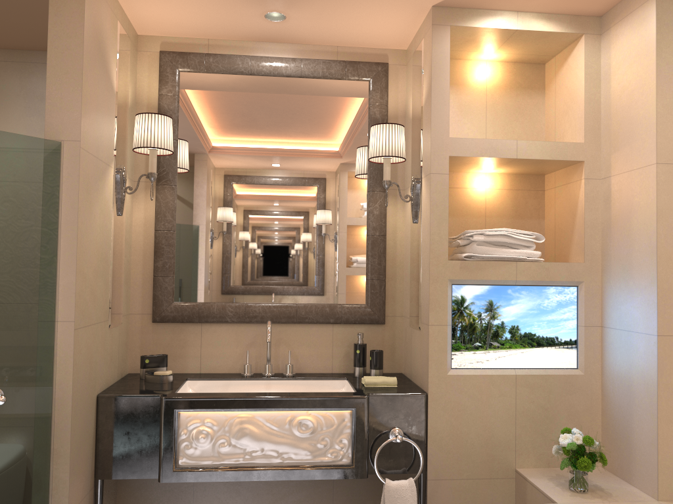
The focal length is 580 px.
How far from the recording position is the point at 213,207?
112 inches

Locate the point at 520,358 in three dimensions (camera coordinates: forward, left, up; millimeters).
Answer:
(2493, -786, -457)

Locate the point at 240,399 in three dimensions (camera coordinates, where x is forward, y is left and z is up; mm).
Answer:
(2296, 377, -581)

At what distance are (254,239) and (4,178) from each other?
2.83 metres

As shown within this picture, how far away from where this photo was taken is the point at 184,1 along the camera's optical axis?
2.49 meters

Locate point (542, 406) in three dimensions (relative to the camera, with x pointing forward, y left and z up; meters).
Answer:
(2.48, -0.88, -0.66)

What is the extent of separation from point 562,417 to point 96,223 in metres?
2.07

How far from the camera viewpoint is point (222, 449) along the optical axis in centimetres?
231

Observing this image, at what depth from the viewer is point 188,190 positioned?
9.26 feet

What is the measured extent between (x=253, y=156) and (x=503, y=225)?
1.28 m

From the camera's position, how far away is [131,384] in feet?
8.24

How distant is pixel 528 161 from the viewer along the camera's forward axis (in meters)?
2.57

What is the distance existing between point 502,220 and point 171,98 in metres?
1.72

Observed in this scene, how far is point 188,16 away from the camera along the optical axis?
2634 mm

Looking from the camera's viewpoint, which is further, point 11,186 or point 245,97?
point 11,186

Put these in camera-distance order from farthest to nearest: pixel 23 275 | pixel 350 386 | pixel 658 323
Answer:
pixel 23 275
pixel 350 386
pixel 658 323

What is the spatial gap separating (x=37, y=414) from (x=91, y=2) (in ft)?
8.90

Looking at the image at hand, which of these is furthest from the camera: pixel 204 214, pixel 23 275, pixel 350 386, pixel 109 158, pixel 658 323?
pixel 23 275

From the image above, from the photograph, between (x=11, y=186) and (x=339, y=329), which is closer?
(x=339, y=329)

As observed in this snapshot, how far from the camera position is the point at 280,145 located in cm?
288

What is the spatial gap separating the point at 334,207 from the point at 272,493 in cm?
138

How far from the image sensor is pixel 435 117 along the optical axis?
2473 millimetres

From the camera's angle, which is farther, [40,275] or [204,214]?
[40,275]
